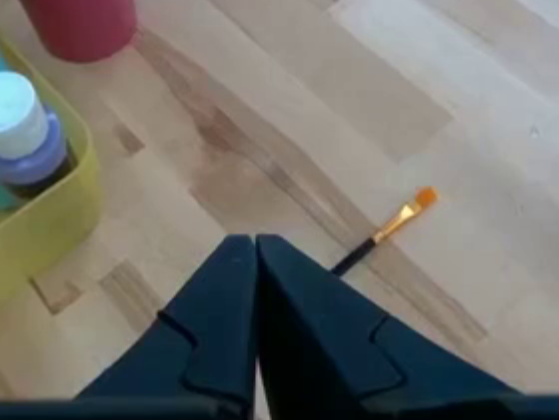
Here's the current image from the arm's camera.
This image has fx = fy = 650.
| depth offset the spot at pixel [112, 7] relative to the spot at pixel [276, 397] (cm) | 23 |
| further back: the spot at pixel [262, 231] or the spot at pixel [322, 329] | spot at pixel [262, 231] |
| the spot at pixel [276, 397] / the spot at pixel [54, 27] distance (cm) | 28 |
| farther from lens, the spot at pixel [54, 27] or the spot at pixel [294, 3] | spot at pixel [294, 3] |
